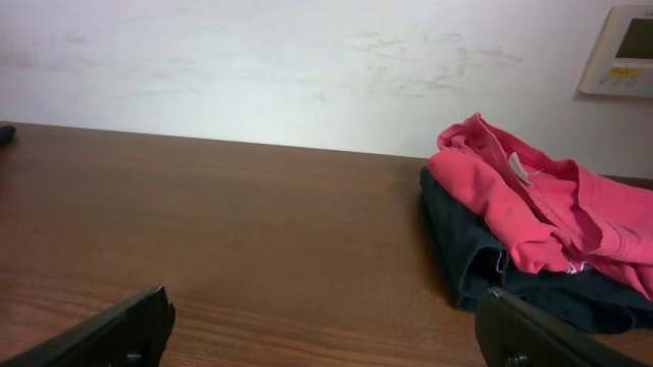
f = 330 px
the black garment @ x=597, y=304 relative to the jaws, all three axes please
24.3 centimeters right / 14.9 centimeters down / 15.1 centimeters forward
